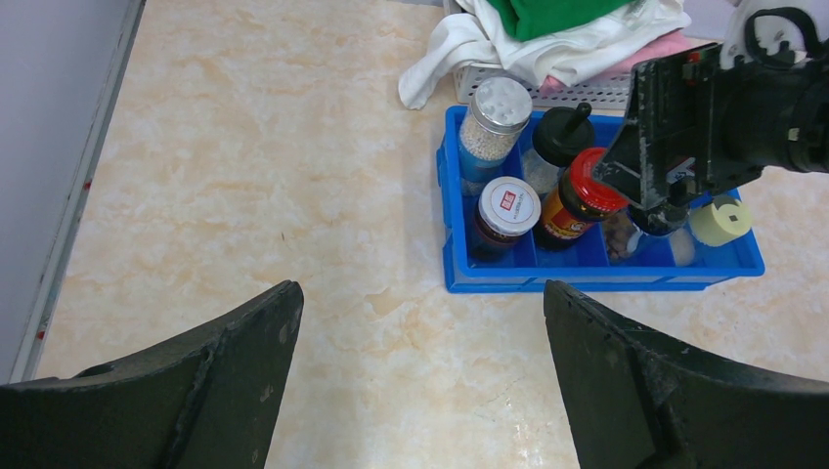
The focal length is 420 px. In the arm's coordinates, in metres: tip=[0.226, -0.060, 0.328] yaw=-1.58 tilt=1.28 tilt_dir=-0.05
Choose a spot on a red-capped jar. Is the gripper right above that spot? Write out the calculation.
Red-capped jar: pixel (583, 202)
Where the gripper would land: (373, 372)
Offset right in the picture ≈ 0.181 m
Offset up in the picture ≈ 0.144 m
Picture right, in the arm's axes = (cos(yaw), sin(yaw)) = (cos(-1.58), sin(-1.58)) = (-0.009, -1.000)
Picture up, in the arm's axes = (-sin(yaw), cos(yaw)) = (1.000, -0.009)
Move = offset right · picture right + offset up · picture up = 0.181 · (-0.009, -1.000) + 0.144 · (1.000, -0.009) = (0.142, -0.182) m
Target = tip + move = (0.226, -0.060) + (0.142, -0.182) = (0.368, -0.242) m
Length of the move = √(0.142² + (-0.182)²) = 0.231 m
Lined up (within 0.02 m)? 0.231 ≥ 0.02, so no
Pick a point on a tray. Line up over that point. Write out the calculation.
Tray: pixel (531, 266)
Where the gripper would land: (373, 372)
Offset right in the picture ≈ 0.160 m
Offset up in the picture ≈ 0.107 m
Picture right, in the arm's axes = (cos(yaw), sin(yaw)) = (cos(-1.58), sin(-1.58)) = (-0.009, -1.000)
Picture up, in the arm's axes = (-sin(yaw), cos(yaw)) = (1.000, -0.009)
Move = offset right · picture right + offset up · picture up = 0.160 · (-0.009, -1.000) + 0.107 · (1.000, -0.009) = (0.106, -0.161) m
Target = tip + move = (0.226, -0.060) + (0.106, -0.161) = (0.332, -0.221) m
Length of the move = √(0.106² + (-0.161)²) = 0.193 m
Already lined up (within 0.02 m)? 0.193 ≥ 0.02, so no
